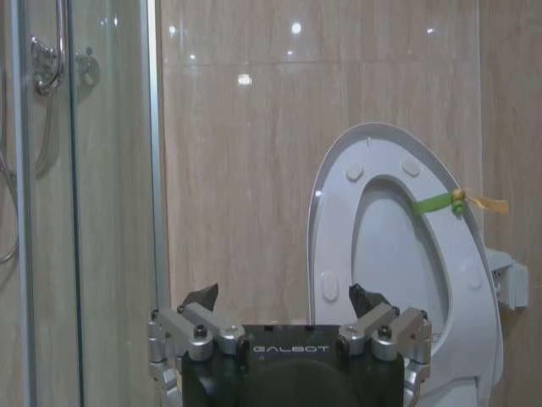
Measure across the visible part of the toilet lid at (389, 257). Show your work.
True span: about 36.8 cm
Opposite edges: (308, 260), (484, 254)
Span in the image = sqrt((484 - 308)^2 + (260 - 254)^2) = 176 px
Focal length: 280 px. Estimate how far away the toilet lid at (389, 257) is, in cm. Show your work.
Depth = focal length * true span / span in the image = 280 * 36.8 / 176 = 58.5 cm
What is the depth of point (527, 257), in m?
0.80
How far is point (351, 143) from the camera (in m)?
0.65
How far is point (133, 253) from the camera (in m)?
0.82
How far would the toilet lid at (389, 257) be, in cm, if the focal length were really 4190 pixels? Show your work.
Depth = focal length * true span / span in the image = 4190 * 36.8 / 176 = 876.1 cm
